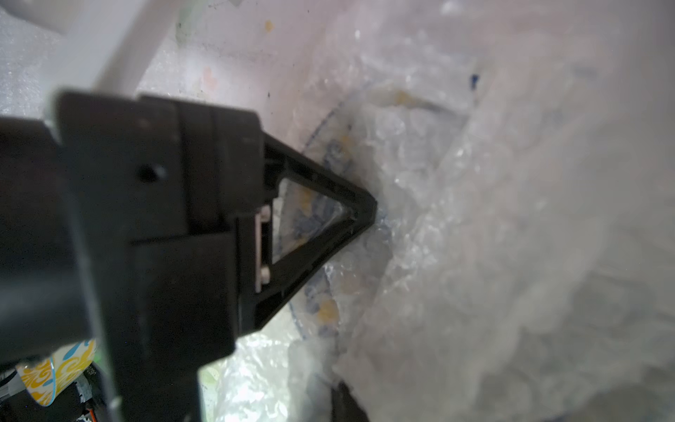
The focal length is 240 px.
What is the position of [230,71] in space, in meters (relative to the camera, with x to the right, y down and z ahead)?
(-0.072, -0.097, 0.167)

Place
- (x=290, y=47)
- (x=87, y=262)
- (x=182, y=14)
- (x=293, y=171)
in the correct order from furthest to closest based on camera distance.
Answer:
(x=182, y=14) → (x=290, y=47) → (x=293, y=171) → (x=87, y=262)

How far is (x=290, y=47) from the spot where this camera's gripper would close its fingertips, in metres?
0.160

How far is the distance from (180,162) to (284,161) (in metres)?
0.045

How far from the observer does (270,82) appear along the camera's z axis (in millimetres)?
156

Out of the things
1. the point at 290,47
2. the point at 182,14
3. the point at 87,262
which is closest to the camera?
the point at 87,262

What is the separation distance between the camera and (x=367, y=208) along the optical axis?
0.114m

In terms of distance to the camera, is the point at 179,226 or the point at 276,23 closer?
the point at 179,226

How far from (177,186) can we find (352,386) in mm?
75

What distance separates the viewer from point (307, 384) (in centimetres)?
12.3

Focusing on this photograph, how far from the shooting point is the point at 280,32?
148mm

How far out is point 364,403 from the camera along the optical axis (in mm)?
98

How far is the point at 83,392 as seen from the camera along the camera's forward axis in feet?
1.008

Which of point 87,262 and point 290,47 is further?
point 290,47

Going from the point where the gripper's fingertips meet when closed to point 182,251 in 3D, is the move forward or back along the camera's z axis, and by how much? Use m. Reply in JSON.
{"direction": "back", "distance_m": 0.043}

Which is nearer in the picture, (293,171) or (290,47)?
(293,171)

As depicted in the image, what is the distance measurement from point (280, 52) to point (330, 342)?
17.0 centimetres

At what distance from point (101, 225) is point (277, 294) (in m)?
0.060

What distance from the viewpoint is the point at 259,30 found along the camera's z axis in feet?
0.504

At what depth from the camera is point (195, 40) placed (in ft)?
0.575

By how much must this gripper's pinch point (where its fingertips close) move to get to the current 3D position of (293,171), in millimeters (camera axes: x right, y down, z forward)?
(-16, -68, 1)

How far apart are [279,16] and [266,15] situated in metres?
0.010

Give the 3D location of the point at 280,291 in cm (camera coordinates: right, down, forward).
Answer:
(-2.0, 2.7, 9.3)

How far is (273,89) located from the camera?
0.512 ft

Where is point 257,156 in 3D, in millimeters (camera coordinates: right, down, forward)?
(-20, -15, 63)

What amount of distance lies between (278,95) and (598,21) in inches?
5.85
